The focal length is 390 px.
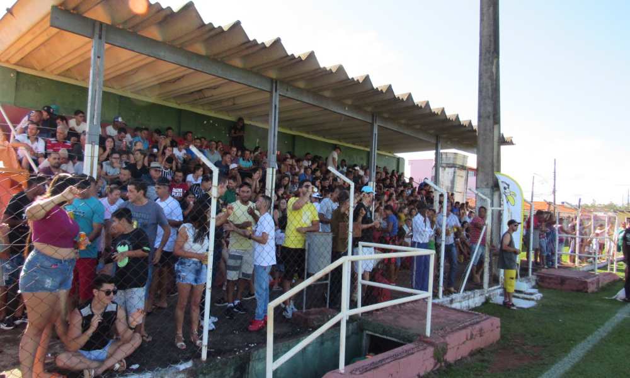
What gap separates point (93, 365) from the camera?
10.7ft

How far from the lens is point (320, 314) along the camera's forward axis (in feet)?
16.3

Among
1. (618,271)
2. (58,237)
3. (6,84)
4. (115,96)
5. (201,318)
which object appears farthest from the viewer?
(618,271)

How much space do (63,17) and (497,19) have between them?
8.78 m

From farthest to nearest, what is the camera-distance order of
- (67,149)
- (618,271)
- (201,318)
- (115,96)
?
(618,271), (115,96), (67,149), (201,318)

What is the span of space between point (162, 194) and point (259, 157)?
5.40 meters

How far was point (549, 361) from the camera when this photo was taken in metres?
4.81

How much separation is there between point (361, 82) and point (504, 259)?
4563mm

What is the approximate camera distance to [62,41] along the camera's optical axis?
6.61 metres

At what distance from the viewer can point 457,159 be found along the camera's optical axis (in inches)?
1000

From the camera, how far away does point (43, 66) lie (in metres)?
7.84

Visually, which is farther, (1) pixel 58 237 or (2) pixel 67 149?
(2) pixel 67 149

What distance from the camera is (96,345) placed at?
342 centimetres

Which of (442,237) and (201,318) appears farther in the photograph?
(442,237)

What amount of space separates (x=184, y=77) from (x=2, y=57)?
3.32m

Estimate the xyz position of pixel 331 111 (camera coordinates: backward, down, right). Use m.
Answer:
(-9.61, -1.92, 0.40)

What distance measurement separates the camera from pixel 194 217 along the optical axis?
167 inches

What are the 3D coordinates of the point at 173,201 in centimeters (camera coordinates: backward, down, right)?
(-513, 16, -186)

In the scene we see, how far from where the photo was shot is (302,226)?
5.41 metres

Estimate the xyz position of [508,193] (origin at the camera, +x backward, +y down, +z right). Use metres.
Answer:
(-8.69, 0.09, 4.32)

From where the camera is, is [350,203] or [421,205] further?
[421,205]

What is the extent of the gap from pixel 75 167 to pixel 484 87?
848cm

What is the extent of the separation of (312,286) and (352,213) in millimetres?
2198
